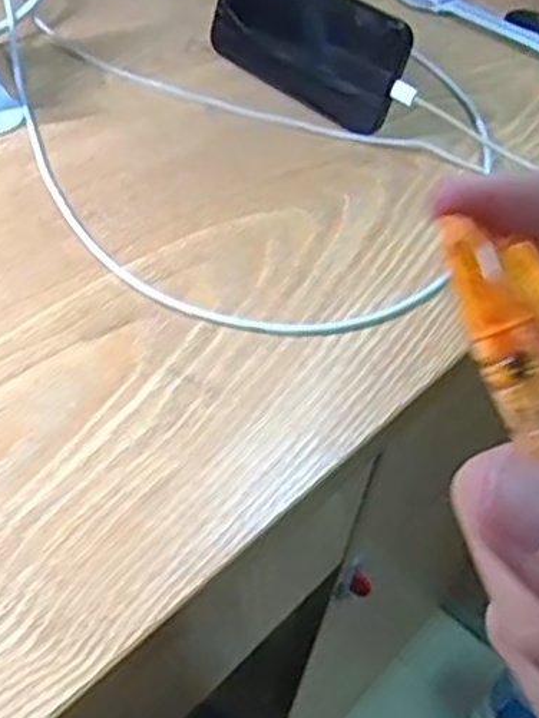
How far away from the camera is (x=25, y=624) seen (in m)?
0.29

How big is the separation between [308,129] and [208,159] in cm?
7.5

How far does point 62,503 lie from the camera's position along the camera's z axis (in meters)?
0.32

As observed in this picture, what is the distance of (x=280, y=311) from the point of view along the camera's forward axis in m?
0.41

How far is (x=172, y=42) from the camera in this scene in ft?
1.95

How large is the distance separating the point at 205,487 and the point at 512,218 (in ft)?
0.65

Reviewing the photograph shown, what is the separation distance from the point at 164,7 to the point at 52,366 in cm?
37.5

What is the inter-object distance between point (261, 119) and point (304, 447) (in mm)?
253

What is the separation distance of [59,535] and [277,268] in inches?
7.07

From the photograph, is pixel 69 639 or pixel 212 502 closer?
pixel 69 639

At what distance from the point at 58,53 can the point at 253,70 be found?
0.428 feet

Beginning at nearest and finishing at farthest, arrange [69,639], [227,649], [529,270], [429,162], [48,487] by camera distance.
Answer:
1. [529,270]
2. [69,639]
3. [48,487]
4. [227,649]
5. [429,162]

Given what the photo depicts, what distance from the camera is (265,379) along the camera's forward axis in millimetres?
379

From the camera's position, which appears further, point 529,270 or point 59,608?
point 59,608

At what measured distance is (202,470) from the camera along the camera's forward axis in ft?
1.11

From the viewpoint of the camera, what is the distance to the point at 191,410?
360mm

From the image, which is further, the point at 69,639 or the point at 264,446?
the point at 264,446

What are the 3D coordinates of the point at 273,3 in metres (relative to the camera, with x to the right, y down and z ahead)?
(0.002, -0.227, 0.541)

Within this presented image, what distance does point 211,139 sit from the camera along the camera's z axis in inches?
19.86

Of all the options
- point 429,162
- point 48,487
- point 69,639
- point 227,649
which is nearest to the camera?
point 69,639

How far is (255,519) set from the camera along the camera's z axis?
1.075 ft

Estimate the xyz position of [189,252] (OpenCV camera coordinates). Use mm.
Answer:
(-40, -54, 431)

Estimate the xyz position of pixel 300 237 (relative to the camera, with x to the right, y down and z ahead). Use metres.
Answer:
(0.016, -0.064, 0.450)
